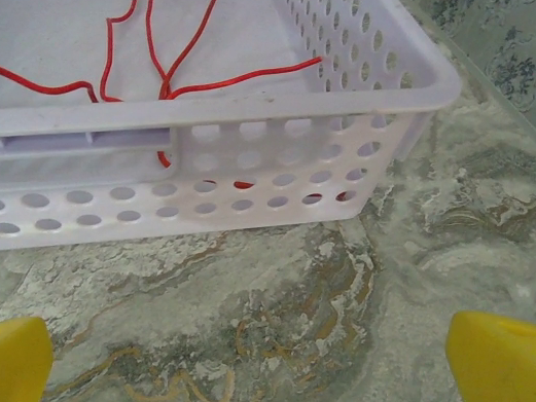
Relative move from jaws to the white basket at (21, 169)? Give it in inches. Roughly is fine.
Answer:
3 inches left, then 1 inch up, then 2 inches forward
